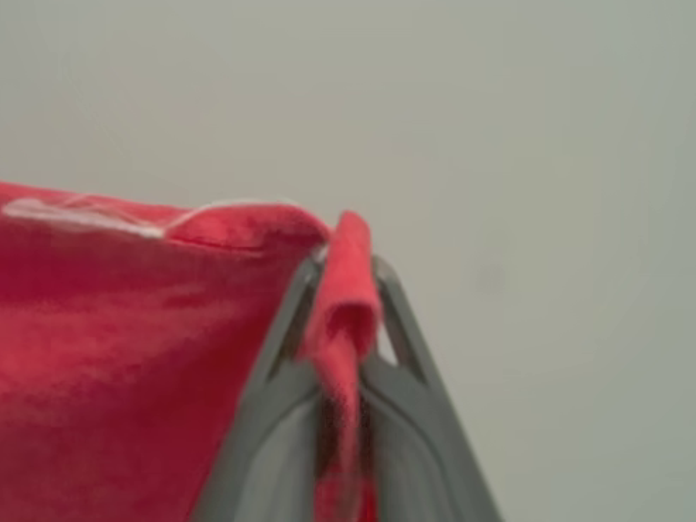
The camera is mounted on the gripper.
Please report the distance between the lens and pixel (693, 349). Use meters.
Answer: 0.332
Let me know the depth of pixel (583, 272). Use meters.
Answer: 0.328
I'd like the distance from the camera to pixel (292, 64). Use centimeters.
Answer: 31.9
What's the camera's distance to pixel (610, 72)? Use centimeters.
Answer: 32.1
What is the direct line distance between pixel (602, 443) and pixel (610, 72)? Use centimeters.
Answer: 17.8
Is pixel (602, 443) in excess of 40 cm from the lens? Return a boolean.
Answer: False
